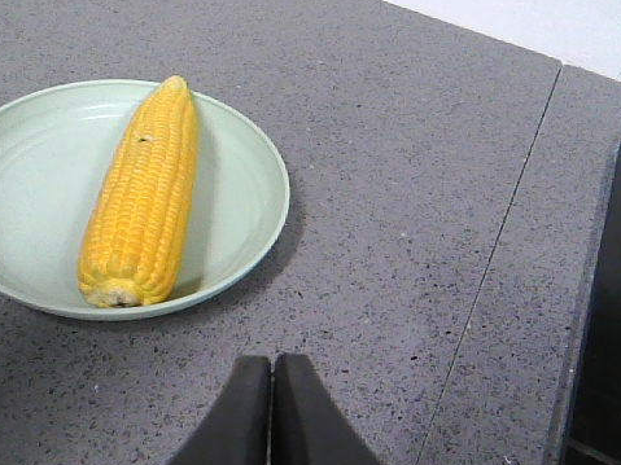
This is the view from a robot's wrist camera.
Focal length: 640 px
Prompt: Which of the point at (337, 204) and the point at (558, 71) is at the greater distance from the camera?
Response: The point at (558, 71), I'd say.

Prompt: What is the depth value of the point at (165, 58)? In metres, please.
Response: 0.50 m, roughly.

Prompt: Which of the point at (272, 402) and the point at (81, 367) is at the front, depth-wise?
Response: The point at (272, 402) is closest.

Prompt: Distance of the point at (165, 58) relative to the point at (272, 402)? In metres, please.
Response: 0.45 m or so.

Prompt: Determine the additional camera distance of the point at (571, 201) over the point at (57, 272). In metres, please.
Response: 0.13 m farther.

